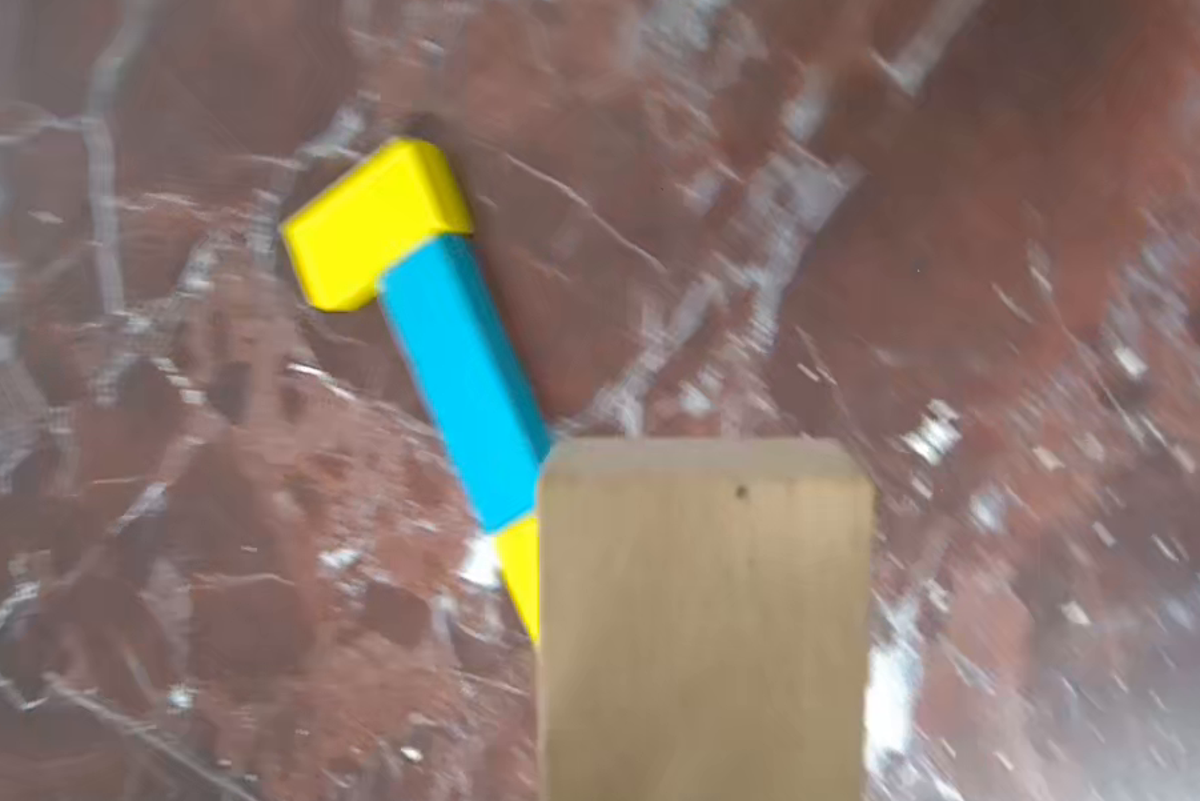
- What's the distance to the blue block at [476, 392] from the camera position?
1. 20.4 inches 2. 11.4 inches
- 2
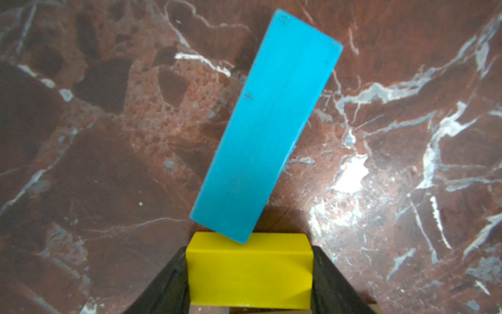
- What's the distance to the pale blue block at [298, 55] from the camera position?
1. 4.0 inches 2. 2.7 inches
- 2
